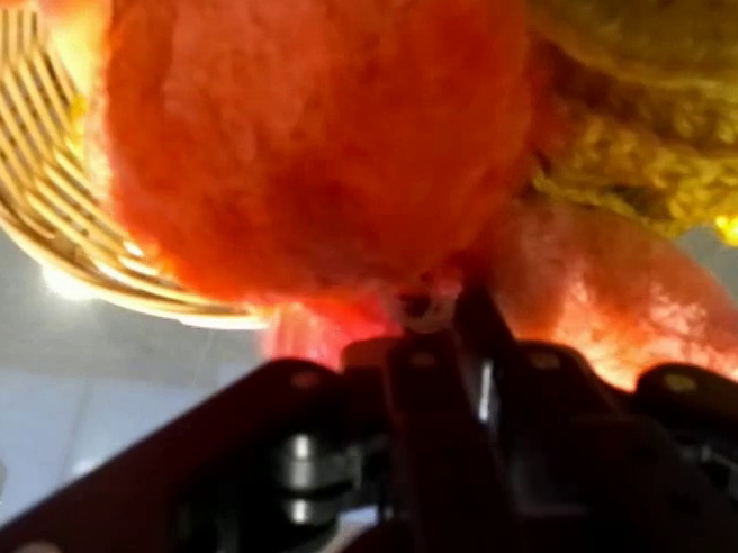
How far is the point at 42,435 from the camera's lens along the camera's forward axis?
0.353 metres

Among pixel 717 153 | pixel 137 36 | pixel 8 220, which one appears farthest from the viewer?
pixel 8 220

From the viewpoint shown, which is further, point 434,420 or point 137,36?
point 137,36

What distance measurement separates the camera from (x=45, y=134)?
0.194 m

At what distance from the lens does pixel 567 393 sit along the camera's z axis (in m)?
0.122

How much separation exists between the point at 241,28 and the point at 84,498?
76 mm

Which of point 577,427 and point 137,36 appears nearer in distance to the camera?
point 577,427

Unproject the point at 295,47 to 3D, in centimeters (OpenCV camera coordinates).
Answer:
(-1.2, -3.7, 13.1)

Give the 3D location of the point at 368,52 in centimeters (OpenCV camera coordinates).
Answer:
(0.0, -3.6, 13.2)

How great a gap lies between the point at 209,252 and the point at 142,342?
0.184 metres

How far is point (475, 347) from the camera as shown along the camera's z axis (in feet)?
0.479

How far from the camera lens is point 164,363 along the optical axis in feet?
1.055

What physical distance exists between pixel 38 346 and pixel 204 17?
22.1 cm

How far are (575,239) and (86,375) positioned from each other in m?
0.232

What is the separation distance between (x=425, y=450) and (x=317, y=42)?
0.068 meters

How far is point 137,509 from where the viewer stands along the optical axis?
0.300 feet

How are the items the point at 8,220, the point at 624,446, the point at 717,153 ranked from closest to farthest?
the point at 624,446 → the point at 717,153 → the point at 8,220

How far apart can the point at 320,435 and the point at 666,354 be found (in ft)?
0.240

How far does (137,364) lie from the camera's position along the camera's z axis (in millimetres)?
322

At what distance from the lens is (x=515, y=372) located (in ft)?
0.427

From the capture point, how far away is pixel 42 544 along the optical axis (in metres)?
0.086

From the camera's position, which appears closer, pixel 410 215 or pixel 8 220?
pixel 410 215

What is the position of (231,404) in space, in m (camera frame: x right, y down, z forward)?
(-0.019, 0.018, 0.113)
